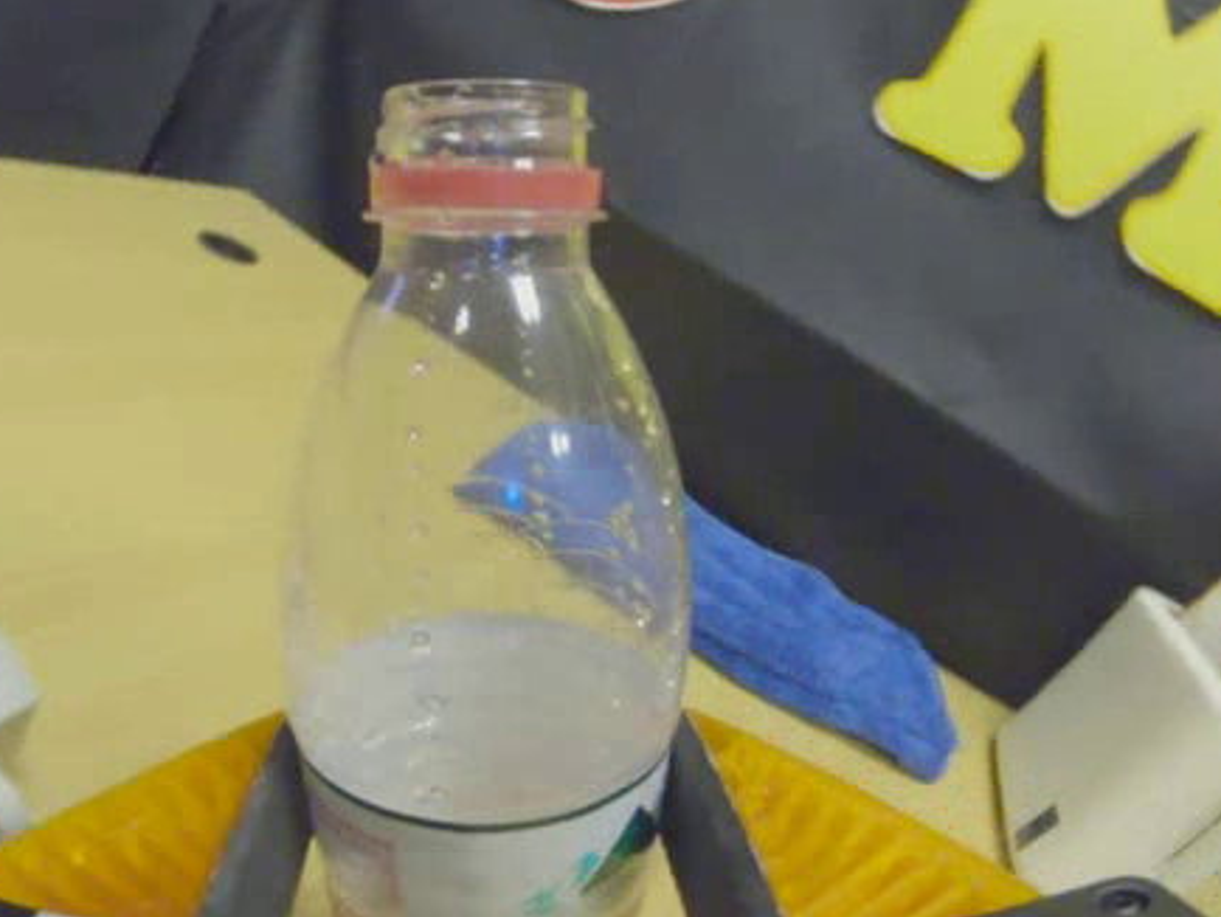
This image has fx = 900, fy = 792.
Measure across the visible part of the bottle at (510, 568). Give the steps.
True size: about 5.4 cm
Opposite edges: (288, 568), (687, 568)
Apparent size = 687 - 288 = 399 px
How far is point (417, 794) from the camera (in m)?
0.106
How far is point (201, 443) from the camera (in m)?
0.495
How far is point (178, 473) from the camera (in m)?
0.457
